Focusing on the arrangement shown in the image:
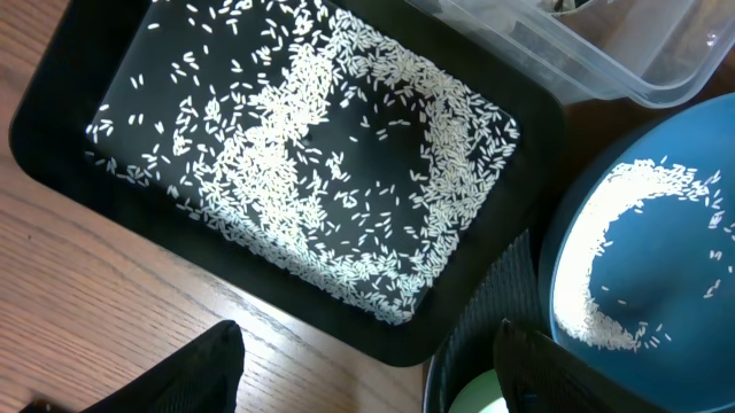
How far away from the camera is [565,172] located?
0.847 ft

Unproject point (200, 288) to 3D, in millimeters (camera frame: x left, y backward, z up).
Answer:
(118, -256, -56)

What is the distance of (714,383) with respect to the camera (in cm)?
25.3

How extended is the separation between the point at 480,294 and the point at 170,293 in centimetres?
21.6

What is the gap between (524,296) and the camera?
0.875 ft

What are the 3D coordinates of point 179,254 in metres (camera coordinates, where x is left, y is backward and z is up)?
(0.115, -0.222, -0.028)

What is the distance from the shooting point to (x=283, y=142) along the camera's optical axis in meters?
0.244

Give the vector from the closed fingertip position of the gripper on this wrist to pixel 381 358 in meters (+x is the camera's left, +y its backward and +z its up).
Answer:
(-0.007, -0.133, -0.059)

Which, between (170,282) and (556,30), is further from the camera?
(170,282)

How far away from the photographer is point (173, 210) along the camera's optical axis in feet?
0.805

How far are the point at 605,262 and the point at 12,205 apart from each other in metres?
0.400

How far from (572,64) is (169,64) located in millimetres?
232

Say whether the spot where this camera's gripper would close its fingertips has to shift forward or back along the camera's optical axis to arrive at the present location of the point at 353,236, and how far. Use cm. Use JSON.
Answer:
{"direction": "forward", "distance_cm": 15.9}

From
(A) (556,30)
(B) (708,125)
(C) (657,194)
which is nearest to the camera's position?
(A) (556,30)

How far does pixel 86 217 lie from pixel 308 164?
0.152 m

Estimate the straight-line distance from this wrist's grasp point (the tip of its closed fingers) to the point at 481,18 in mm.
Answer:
161

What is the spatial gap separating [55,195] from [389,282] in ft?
0.753

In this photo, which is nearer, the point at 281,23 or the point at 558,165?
the point at 281,23

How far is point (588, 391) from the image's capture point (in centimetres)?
6.0

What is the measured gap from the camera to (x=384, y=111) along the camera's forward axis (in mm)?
245

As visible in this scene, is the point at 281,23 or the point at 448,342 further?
the point at 448,342

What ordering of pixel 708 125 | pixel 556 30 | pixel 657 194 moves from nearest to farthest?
pixel 556 30
pixel 708 125
pixel 657 194

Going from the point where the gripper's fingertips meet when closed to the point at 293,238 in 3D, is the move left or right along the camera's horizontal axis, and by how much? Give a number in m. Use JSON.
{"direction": "left", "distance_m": 0.052}

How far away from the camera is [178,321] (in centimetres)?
25.8

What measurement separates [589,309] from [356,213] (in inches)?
6.96

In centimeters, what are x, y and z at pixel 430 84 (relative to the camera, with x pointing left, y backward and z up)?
(-3.9, -24.5, 8.1)

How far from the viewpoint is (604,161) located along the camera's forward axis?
20.9cm
